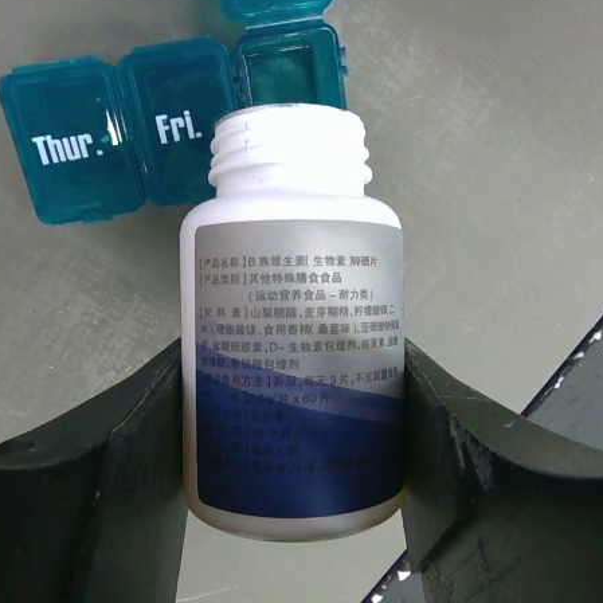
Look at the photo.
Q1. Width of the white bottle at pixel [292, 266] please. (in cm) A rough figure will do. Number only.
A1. 5

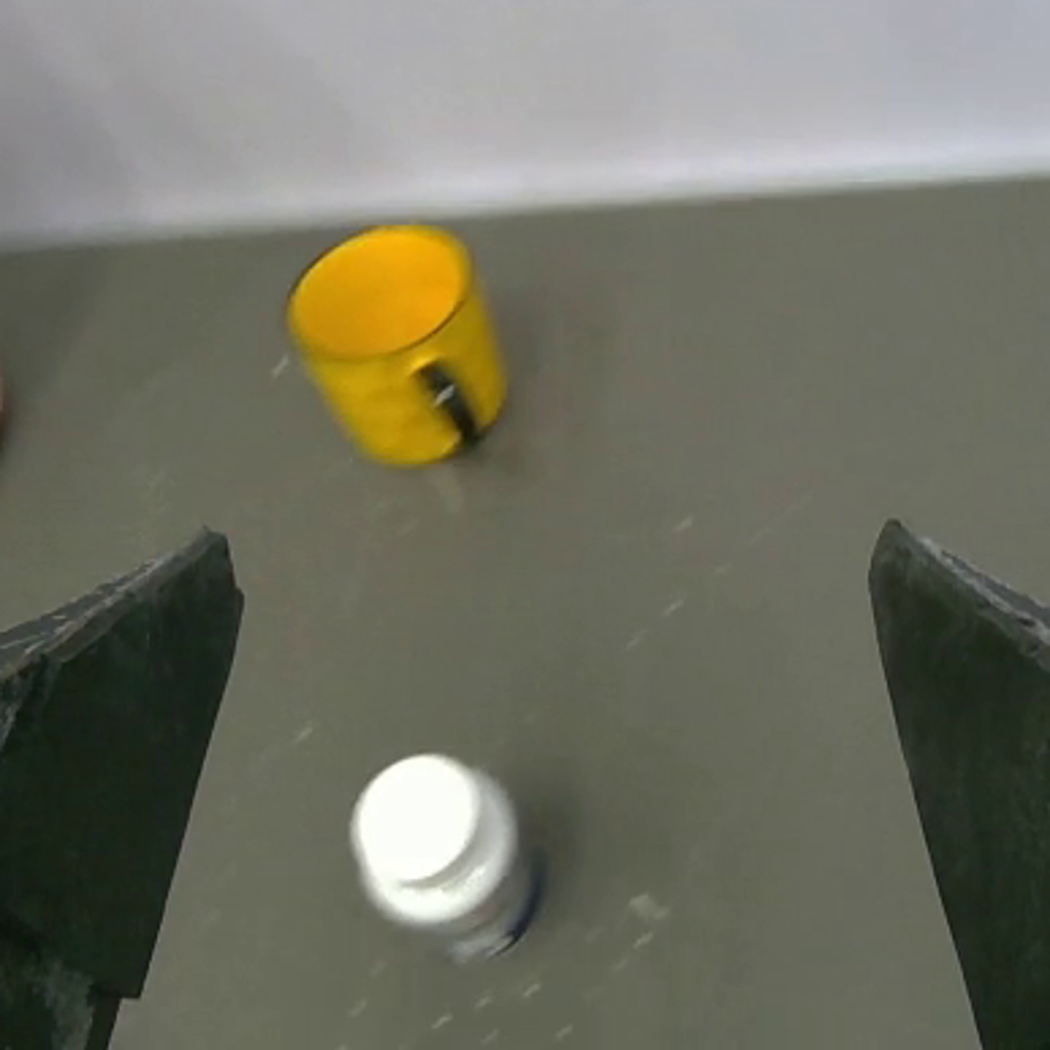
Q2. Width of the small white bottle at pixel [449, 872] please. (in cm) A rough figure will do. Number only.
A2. 5

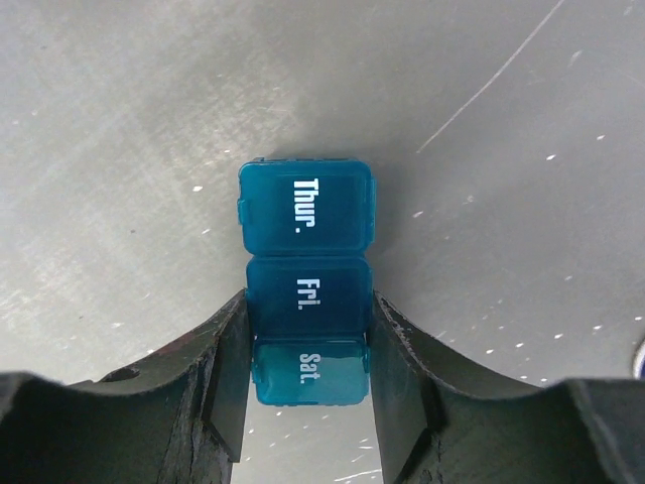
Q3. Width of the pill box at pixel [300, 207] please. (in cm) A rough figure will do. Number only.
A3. 3

